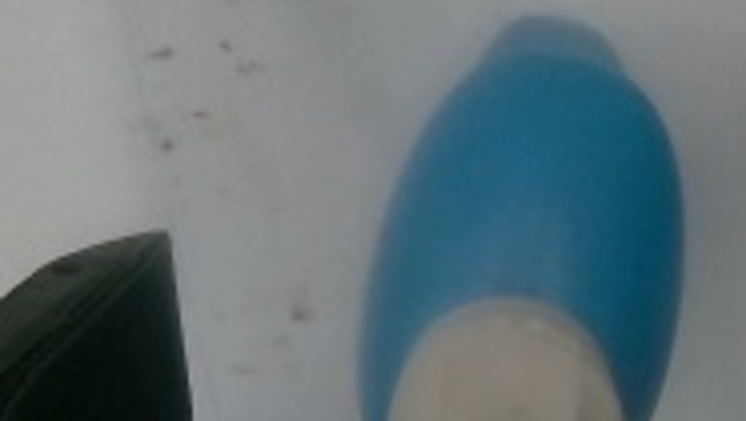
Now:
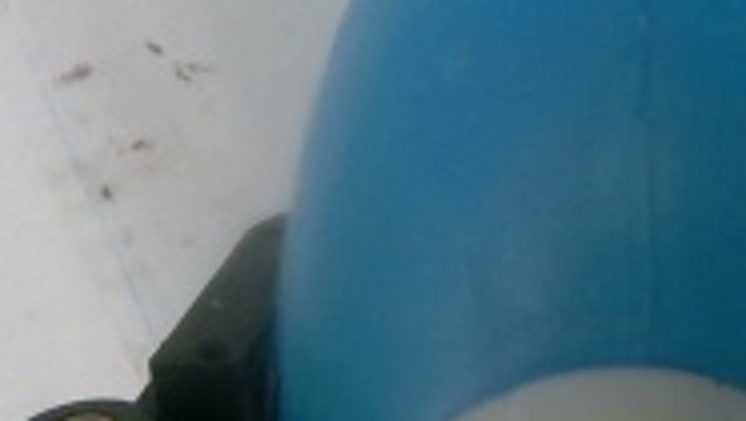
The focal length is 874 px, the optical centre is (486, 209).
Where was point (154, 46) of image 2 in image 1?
[226, 45]
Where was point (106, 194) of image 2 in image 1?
[166, 146]
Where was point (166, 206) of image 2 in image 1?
[211, 163]
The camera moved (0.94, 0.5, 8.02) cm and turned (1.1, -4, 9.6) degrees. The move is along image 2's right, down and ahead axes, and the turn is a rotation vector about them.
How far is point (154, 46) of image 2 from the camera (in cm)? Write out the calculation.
In image 1: (226, 45)
Lens distortion: small
Corrected for the turn = (226, 45) rotated by (-1.1, 4, -9.6) degrees = (270, 105)
Disparity in x = 270 - 154 = 116 px
Pixels from centre = 270 - 486 = -216 px
Depth = (focal length * move right - pixels from centre * move ahead) / disparity = (874 * 0.94 - (-216) * 8.02) / 116 = (821.56 - (-1732.32)) / 116 = 2553.88 / 116 = 22.0 cm
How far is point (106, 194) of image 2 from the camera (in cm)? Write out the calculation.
In image 1: (166, 146)
Lens distortion: small
Corrected for the turn = (166, 146) rotated by (-1.1, 4, -9.6) degrees = (229, 212)
Disparity in x = 229 - 106 = 123 px
Pixels from centre = 229 - 486 = -257 px
Depth = (focal length * move right - pixels from centre * move ahead) / disparity = (874 * 0.94 - (-257) * 8.02) / 123 = (821.56 - (-2061.14)) / 123 = 2882.7 / 123 = 23.4 cm
